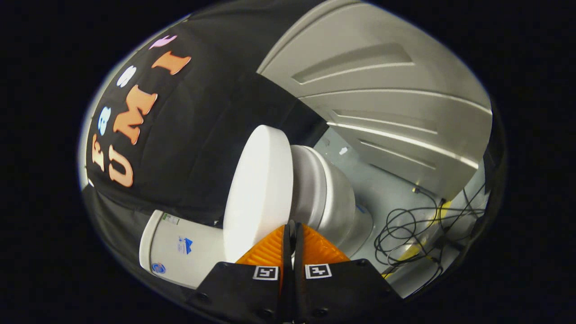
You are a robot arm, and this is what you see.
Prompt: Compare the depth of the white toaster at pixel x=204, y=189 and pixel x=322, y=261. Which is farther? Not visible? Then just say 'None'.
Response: None

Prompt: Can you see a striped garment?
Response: no

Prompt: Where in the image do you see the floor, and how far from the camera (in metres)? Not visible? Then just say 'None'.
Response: x=382, y=189, 0.47 m

